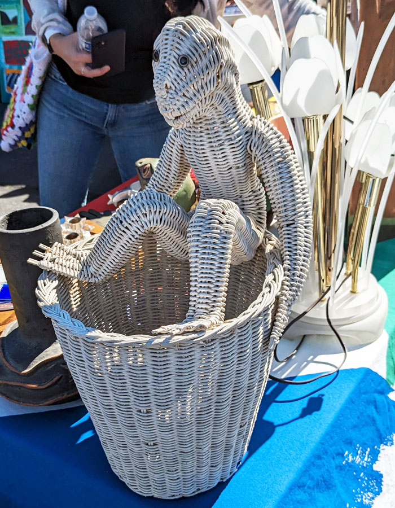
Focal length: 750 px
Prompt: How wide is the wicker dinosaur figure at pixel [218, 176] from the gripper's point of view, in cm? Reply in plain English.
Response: The breadth of the wicker dinosaur figure at pixel [218, 176] is about 33.8 cm.

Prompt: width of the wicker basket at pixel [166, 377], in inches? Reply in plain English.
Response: The physical width of the wicker basket at pixel [166, 377] comes out to 12.0 in.

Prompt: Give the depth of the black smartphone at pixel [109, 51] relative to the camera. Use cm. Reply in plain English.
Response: The distance from the camera to the black smartphone at pixel [109, 51] is 139.0 cm.

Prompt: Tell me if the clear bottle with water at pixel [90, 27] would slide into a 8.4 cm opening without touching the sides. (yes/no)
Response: Yes.

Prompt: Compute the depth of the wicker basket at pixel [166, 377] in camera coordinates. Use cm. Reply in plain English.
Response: The wicker basket at pixel [166, 377] has a depth from the camera of 85.8 cm.

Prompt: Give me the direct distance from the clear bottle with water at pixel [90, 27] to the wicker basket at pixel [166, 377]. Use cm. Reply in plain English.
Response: The direct distance between the clear bottle with water at pixel [90, 27] and the wicker basket at pixel [166, 377] works out to 80.0 cm.

